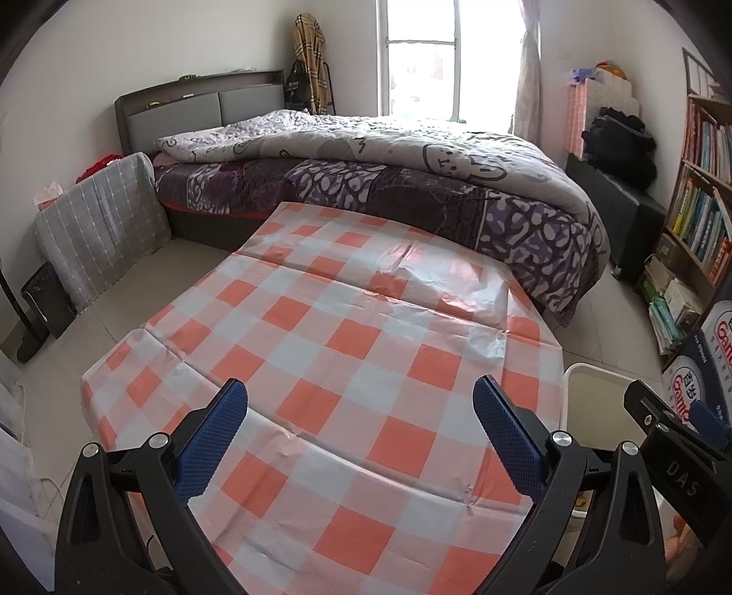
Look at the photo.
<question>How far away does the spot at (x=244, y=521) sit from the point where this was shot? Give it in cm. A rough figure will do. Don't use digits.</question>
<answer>Twenty centimetres.</answer>
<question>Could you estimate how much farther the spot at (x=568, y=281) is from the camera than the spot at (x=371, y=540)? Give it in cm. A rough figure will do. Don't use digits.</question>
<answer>Twenty-nine centimetres.</answer>
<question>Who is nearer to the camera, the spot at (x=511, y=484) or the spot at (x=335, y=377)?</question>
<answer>The spot at (x=511, y=484).</answer>
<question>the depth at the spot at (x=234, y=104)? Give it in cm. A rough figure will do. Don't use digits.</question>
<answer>One hundred fifty-eight centimetres.</answer>
